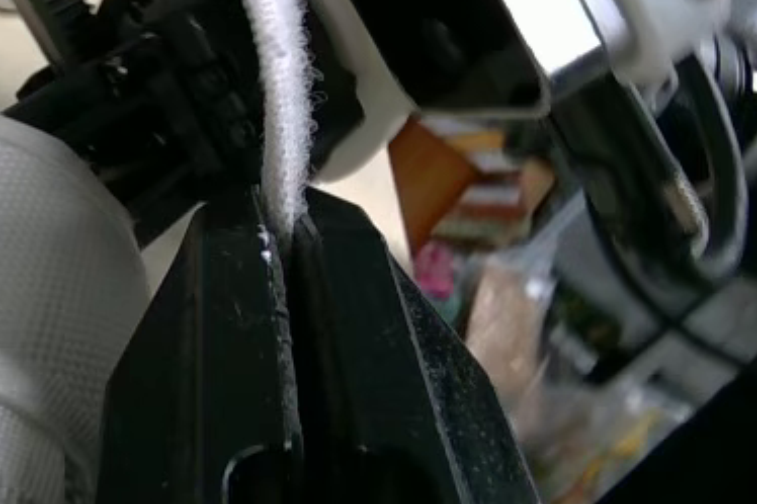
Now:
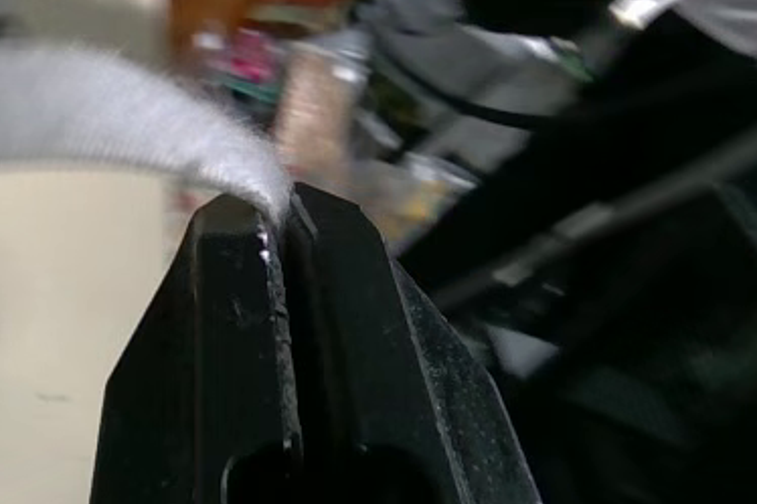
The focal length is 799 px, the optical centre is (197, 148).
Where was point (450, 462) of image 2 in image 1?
on the gripper
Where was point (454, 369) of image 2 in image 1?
on the gripper
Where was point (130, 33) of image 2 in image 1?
hidden
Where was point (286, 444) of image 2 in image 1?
on the gripper
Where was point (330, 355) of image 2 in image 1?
on the gripper
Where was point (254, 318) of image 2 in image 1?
on the gripper
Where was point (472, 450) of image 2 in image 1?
on the gripper
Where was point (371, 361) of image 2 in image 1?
on the gripper
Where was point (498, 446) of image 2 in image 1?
on the gripper
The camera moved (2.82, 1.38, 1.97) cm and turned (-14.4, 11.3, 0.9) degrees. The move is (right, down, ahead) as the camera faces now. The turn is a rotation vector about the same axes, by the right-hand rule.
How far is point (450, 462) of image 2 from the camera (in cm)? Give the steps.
In image 1: it moves with the camera, so can't triangulate
Depth by eye ≈ 5.8 cm
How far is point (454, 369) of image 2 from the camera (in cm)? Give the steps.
In image 1: it moves with the camera, so can't triangulate
Depth by eye ≈ 6.7 cm
